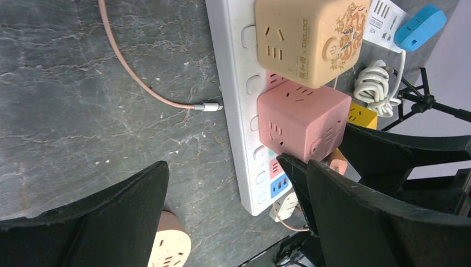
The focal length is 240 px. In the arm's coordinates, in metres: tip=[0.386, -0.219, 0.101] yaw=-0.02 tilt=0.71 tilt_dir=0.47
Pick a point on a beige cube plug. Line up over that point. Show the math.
Beige cube plug: at (309, 30)
Going straight down, the gripper lands at: (174, 112)
Offset right in the picture ≈ 0.058 m
Offset up in the picture ≈ 0.071 m
Picture right, in the arm's axes = (cos(yaw), sin(yaw)) = (cos(-0.02), sin(-0.02)) = (1.000, -0.020)
Picture up, in the arm's axes = (-sin(yaw), cos(yaw)) = (0.020, 1.000)
Move = offset right × picture right + offset up × picture up = 0.058 × (1.000, -0.020) + 0.071 × (0.020, 1.000) = (0.059, 0.070) m
Goal = tip + move = (0.386, -0.219) + (0.059, 0.070) = (0.445, -0.149) m
Length of the move = √(0.059² + 0.070²) = 0.092 m
Lined up already (within 0.02 m)? 0.092 ≥ 0.02, so no
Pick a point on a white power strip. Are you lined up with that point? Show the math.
White power strip: at (264, 183)
Going straight down, the gripper lands at: (174, 112)
Offset right in the picture ≈ 0.089 m
Offset up in the picture ≈ -0.117 m
Picture right, in the arm's axes = (cos(yaw), sin(yaw)) = (cos(-0.02), sin(-0.02)) = (1.000, -0.020)
Picture up, in the arm's axes = (-sin(yaw), cos(yaw)) = (0.020, 1.000)
Move = offset right × picture right + offset up × picture up = 0.089 × (1.000, -0.020) + (-0.117) × (0.020, 1.000) = (0.087, -0.119) m
Goal = tip + move = (0.386, -0.219) + (0.087, -0.119) = (0.473, -0.338) m
Length of the move = √(0.087² + (-0.119)²) = 0.147 m
Lined up (within 0.02 m)? 0.147 ≥ 0.02, so no
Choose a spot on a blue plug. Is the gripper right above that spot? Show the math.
Blue plug: at (424, 25)
Going straight down, the gripper lands at: (174, 112)
Offset right in the picture ≈ 0.331 m
Offset up in the picture ≈ 0.048 m
Picture right, in the arm's axes = (cos(yaw), sin(yaw)) = (cos(-0.02), sin(-0.02)) = (1.000, -0.020)
Picture up, in the arm's axes = (-sin(yaw), cos(yaw)) = (0.020, 1.000)
Move = offset right × picture right + offset up × picture up = 0.331 × (1.000, -0.020) + 0.048 × (0.020, 1.000) = (0.332, 0.041) m
Goal = tip + move = (0.386, -0.219) + (0.332, 0.041) = (0.718, -0.178) m
Length of the move = √(0.332² + 0.041²) = 0.335 m
Lined up (within 0.02 m)? 0.335 ≥ 0.02, so no
